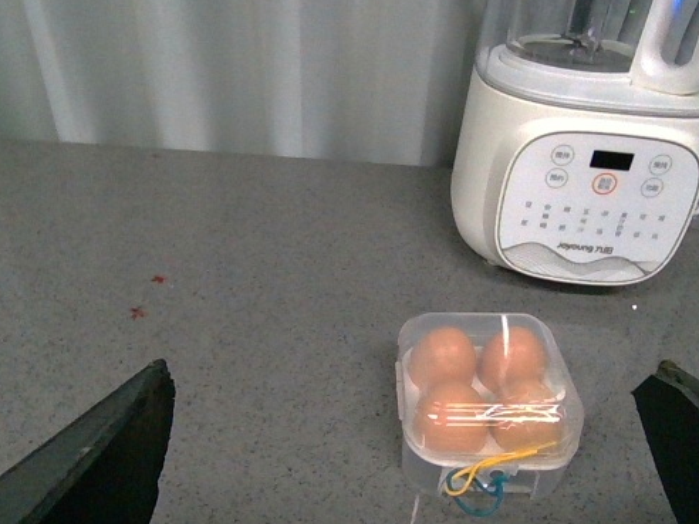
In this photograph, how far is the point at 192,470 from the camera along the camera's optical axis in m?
0.328

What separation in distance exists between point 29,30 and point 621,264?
689 mm

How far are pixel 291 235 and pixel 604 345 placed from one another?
30.6cm

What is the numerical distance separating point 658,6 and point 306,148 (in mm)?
412

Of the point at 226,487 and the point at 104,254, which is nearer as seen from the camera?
the point at 226,487

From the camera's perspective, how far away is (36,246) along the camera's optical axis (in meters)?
0.530

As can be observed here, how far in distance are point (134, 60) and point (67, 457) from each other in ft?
2.267

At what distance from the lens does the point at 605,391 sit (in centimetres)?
40.8

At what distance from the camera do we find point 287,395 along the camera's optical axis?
0.383 metres

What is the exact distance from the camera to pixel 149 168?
70.5 centimetres

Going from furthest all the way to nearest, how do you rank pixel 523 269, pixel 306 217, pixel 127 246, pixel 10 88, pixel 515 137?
1. pixel 10 88
2. pixel 306 217
3. pixel 127 246
4. pixel 523 269
5. pixel 515 137

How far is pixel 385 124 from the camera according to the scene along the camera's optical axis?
0.685 m

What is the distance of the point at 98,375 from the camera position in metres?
0.390

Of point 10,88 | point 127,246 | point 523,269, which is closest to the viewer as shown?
point 523,269

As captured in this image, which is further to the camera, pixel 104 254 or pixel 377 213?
pixel 377 213

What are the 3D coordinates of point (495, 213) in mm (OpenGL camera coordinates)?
(120, 40, -465)

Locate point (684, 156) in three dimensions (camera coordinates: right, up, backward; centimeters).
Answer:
(24.8, 7.8, -41.4)

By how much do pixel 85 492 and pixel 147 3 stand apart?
2.233 feet

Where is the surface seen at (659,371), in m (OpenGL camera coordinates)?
(0.053, -0.019, -0.096)

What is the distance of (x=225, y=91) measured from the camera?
68.4 cm

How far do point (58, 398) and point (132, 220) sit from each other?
0.255 metres

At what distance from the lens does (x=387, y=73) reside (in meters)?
0.657

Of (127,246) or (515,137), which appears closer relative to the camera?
(515,137)
